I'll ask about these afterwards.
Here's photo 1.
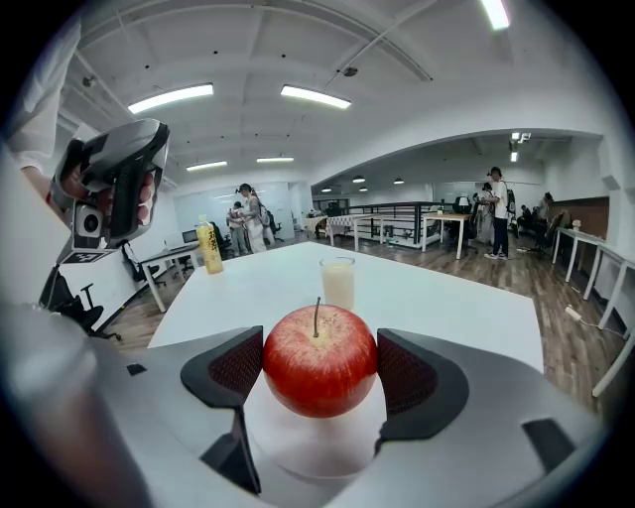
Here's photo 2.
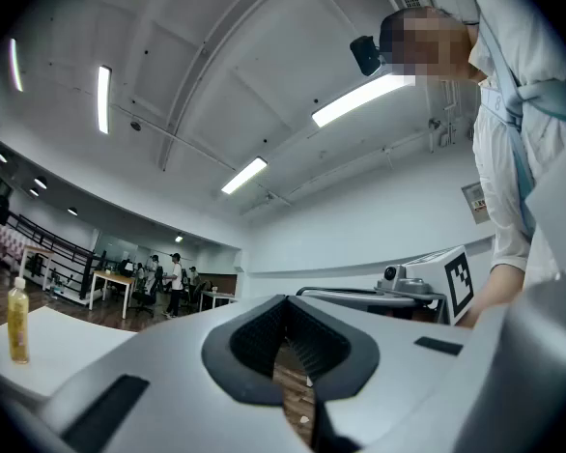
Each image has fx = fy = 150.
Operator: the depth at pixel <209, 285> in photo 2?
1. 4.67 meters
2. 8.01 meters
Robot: 1.
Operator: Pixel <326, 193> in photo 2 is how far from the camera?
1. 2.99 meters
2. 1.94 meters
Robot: 1.
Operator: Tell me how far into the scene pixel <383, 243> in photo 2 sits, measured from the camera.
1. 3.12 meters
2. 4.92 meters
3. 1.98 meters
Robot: 3.
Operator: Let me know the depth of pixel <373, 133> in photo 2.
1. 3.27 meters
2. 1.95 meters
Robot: 2.
